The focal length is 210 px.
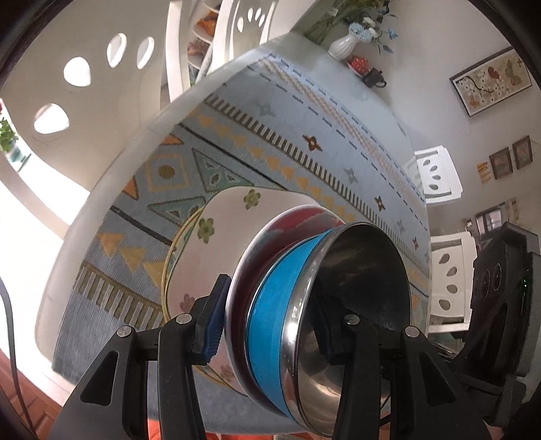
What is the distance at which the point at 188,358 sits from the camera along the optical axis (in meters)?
0.062

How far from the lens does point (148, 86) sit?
0.789 ft

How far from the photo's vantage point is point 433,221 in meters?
0.748

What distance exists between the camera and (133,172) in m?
0.176

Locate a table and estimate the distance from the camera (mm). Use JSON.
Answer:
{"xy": [325, 68], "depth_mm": 534}

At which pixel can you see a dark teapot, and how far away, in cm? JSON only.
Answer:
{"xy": [374, 78], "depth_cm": 70.2}

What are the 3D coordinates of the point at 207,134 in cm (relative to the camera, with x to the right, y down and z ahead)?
(-7.7, -11.4, 23.4)

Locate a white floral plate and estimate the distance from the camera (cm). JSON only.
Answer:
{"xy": [216, 223], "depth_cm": 16.6}

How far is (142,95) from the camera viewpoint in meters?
0.242

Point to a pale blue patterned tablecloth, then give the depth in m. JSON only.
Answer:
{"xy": [338, 129], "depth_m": 0.406}

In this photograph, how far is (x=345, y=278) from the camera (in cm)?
14.4

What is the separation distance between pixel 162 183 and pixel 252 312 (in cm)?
16.4

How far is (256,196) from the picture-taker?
18.7cm

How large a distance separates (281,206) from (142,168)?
15.1 cm

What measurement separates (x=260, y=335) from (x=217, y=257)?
9.8cm

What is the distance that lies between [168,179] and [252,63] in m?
0.326

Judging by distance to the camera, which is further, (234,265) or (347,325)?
(234,265)

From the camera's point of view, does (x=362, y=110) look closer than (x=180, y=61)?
No

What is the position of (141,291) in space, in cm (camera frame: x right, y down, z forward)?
(-11.3, 5.8, 15.3)

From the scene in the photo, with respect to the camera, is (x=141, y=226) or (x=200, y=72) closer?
(x=141, y=226)

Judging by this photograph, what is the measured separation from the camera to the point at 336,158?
1.181 feet
